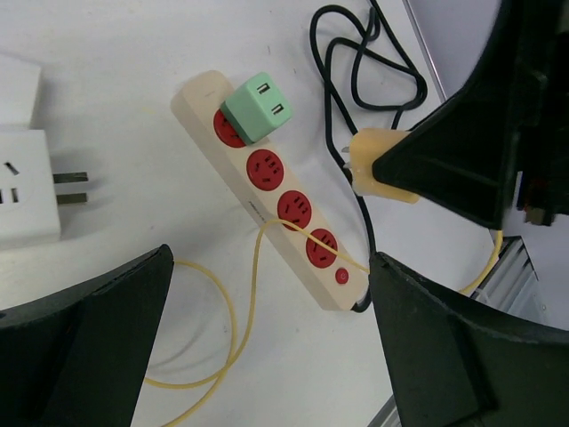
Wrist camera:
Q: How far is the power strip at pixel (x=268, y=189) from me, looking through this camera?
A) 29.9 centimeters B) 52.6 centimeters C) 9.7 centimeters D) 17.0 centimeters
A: A
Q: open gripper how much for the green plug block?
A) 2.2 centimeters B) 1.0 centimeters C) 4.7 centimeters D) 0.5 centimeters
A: C
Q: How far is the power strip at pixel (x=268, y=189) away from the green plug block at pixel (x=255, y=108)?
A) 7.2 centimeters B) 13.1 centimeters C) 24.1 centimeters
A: A
